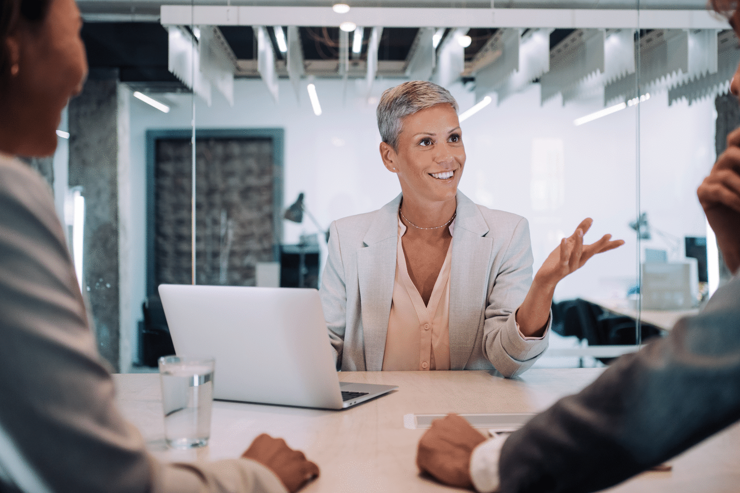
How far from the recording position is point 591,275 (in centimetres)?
498

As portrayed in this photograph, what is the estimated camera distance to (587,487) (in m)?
0.84

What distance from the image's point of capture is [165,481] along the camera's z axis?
811 millimetres

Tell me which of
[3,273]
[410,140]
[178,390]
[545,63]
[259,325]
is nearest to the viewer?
[3,273]

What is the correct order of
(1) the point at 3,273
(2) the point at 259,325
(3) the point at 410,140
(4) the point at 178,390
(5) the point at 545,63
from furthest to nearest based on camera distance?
(5) the point at 545,63, (3) the point at 410,140, (2) the point at 259,325, (4) the point at 178,390, (1) the point at 3,273

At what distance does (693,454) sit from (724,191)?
1.57ft

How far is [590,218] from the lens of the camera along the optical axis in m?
1.55

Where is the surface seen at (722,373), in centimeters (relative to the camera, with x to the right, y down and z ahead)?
(41, 15, 73)

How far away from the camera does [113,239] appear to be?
509 cm

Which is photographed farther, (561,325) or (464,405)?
(561,325)

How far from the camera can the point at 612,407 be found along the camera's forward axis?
0.80 m

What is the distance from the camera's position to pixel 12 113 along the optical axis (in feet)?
2.90

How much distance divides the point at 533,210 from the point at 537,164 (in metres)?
0.33

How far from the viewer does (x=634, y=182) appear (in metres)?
4.66

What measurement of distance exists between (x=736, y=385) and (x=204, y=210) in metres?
4.59

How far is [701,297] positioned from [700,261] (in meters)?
0.28

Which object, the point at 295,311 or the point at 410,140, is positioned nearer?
the point at 295,311

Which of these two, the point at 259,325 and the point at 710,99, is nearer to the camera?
the point at 259,325

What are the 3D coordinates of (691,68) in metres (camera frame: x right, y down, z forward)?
(2.30, -1.28, 4.49)

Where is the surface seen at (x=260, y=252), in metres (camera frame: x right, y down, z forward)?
(-0.82, 0.04, 4.96)

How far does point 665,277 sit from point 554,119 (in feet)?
4.72

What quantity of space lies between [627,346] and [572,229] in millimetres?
1033

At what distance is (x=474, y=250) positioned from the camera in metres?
2.23
